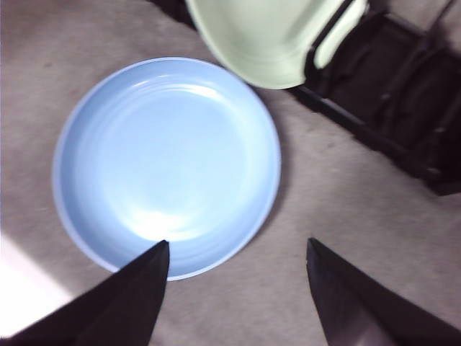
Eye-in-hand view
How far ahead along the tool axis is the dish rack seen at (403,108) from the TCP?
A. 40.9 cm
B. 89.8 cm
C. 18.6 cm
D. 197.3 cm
C. 18.6 cm
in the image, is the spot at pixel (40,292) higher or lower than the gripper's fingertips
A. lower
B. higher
A. lower
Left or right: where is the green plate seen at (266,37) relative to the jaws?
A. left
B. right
B. right
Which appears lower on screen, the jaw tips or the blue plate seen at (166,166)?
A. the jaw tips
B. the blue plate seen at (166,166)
A. the jaw tips
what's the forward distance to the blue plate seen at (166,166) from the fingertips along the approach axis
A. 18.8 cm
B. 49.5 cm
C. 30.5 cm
A. 18.8 cm
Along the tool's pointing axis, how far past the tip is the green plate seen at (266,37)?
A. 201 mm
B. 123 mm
A. 201 mm
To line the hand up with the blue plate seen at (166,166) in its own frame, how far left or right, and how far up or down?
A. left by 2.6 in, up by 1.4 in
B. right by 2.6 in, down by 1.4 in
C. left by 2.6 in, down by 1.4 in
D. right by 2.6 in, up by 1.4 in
C. left by 2.6 in, down by 1.4 in
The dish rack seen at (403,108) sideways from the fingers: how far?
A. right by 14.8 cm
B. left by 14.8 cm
A. right by 14.8 cm
